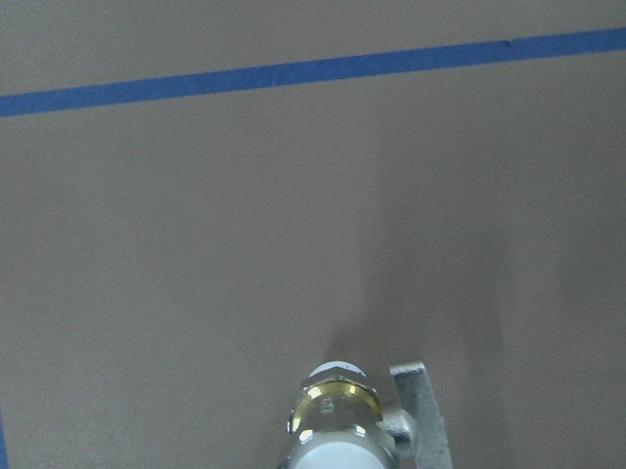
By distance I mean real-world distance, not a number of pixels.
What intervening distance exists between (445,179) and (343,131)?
53 millimetres

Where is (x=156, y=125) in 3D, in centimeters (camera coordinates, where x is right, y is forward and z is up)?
(-7.5, 21.9, 5.3)

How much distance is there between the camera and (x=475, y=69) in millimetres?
211

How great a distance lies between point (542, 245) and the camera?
0.708ft

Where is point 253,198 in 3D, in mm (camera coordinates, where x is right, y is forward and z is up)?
(-29, 219, 18)

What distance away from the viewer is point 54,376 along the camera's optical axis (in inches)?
9.04

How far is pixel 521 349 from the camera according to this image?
220 mm

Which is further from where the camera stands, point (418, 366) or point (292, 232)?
point (292, 232)

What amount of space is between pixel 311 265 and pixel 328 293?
0.053ft

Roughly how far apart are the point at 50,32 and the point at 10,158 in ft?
0.21

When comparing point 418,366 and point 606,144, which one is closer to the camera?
point 418,366

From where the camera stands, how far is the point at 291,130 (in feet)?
0.71

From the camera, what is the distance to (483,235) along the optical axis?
217 mm

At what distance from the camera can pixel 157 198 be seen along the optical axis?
221 millimetres

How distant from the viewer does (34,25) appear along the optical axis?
21.7cm

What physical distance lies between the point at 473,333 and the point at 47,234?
21.5cm

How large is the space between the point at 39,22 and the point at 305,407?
0.711 feet

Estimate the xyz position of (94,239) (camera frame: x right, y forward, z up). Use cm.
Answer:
(-10.8, 22.4, -0.2)

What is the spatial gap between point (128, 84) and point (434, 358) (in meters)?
0.20

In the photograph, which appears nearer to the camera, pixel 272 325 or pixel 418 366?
pixel 418 366

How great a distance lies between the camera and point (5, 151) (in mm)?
222
